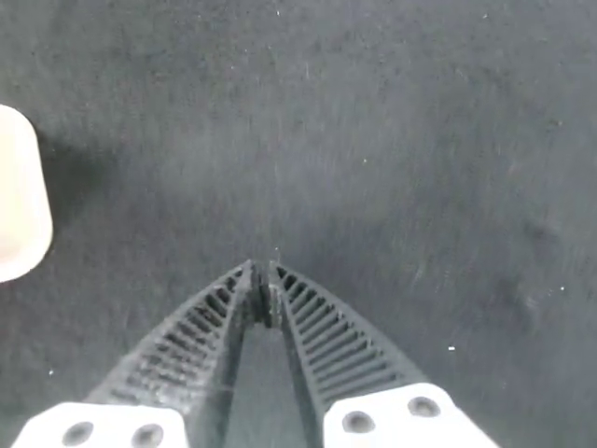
The depth of the spot at pixel (121, 189) is seventeen centimetres.
From the lens, the spot at pixel (415, 137) is about nineteen centimetres away.
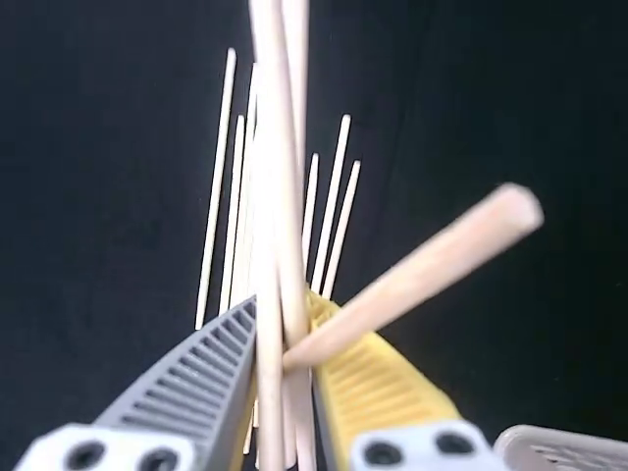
The depth of the spot at pixel (595, 82) is twenty-nine centimetres.
From the lens, the spot at pixel (553, 59) is about thirty centimetres away.
